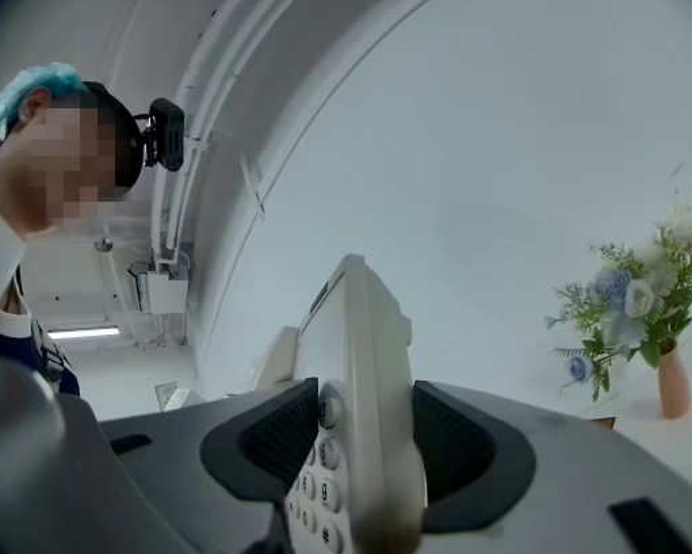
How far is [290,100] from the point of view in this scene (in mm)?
1069

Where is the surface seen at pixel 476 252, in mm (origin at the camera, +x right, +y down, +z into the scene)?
(300, -59, 421)

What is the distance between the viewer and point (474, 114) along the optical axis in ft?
1.30

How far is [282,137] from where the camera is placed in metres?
1.10

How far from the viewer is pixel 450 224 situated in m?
0.46

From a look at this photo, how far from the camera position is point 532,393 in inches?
12.26

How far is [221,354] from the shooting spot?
6.169 feet

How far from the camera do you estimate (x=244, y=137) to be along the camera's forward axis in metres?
1.45

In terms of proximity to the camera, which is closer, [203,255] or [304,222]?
[304,222]

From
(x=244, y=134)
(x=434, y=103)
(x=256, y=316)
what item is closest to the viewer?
(x=434, y=103)

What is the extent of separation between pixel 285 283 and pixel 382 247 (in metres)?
0.57

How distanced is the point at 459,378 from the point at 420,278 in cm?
28.2

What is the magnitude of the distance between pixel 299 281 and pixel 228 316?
44.36 inches

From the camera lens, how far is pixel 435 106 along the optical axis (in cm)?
46.9

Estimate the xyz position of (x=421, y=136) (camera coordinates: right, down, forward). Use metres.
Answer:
(0.212, -0.413, 0.507)

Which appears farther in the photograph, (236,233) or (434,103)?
(236,233)

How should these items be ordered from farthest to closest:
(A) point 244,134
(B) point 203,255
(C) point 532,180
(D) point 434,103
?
(B) point 203,255
(A) point 244,134
(D) point 434,103
(C) point 532,180

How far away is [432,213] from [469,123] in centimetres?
26.8

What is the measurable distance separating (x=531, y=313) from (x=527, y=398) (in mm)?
203

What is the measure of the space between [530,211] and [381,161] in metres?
0.45

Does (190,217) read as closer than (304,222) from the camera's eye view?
No

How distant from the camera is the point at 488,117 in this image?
14.72 inches

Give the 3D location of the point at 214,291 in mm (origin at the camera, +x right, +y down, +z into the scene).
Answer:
(-1310, 138, 1871)
